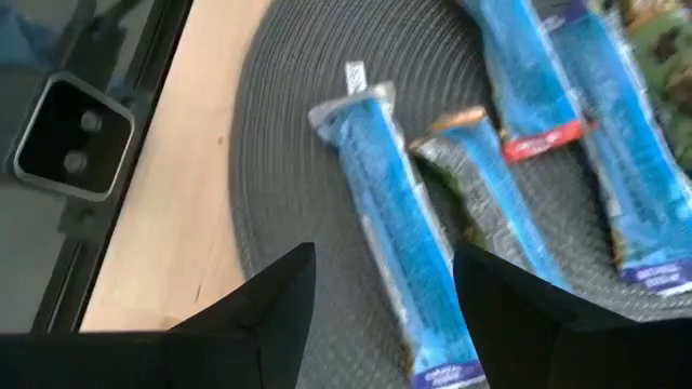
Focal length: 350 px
Has pixel <549, 363> got more than 4 centimeters of space between it and the camera?
A. No
B. Yes
B
the depth at pixel <197, 358>?
A. 2.0 centimeters
B. 8.2 centimeters
C. 1.0 centimeters
D. 4.0 centimeters
D
distance camera pixel <56, 90>
A. 61.9 centimeters
B. 28.6 centimeters
C. 13.2 centimeters
D. 6.1 centimeters
C
what's the real distance pixel <197, 358> to pixel <471, 111>
A. 152.6 centimeters
B. 32.8 centimeters
C. 70.8 centimeters
D. 15.2 centimeters
D
Can you tell me which is farther away, pixel <471, 278> or pixel <471, 111>?
A. pixel <471, 278>
B. pixel <471, 111>
B
How much distance separates the camera from pixel <292, 264>?
A. 8.7 centimeters
B. 15.1 centimeters
A
